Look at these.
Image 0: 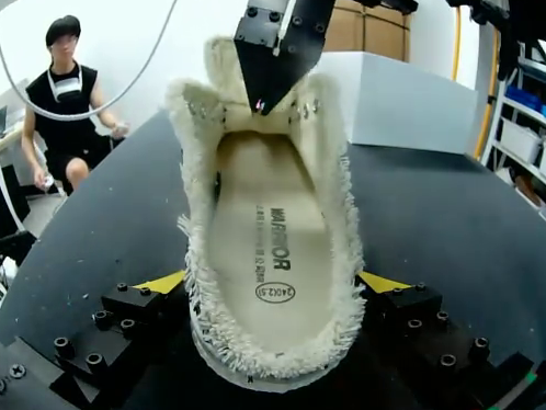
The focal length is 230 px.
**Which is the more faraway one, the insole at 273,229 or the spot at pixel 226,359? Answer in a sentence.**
It would be the insole at 273,229.

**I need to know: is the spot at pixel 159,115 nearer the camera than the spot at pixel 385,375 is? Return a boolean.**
false

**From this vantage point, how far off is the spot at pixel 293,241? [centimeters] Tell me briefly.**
12.9 centimeters, roughly.

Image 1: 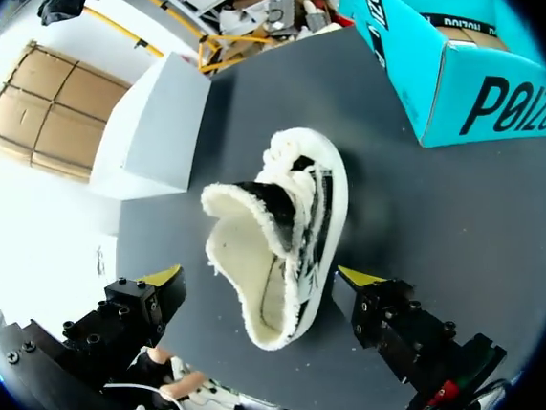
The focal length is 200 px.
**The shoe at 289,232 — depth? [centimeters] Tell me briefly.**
Approximately 14.6 centimeters.

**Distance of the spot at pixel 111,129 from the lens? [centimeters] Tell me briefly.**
Maybe 45.2 centimeters.

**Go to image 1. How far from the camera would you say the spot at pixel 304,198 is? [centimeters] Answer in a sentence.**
It's 17.3 centimeters away.

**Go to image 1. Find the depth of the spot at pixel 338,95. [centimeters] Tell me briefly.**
Close to 26.0 centimeters.

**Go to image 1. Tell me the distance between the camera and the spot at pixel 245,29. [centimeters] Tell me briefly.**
Looks like 156.9 centimeters.

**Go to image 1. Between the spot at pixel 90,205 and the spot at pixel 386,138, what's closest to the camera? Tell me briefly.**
The spot at pixel 386,138.

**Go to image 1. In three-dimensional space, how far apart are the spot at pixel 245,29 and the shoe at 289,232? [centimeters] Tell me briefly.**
Just about 240.5 centimeters.

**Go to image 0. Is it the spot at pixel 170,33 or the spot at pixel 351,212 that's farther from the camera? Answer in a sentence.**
The spot at pixel 170,33, it's more distant.

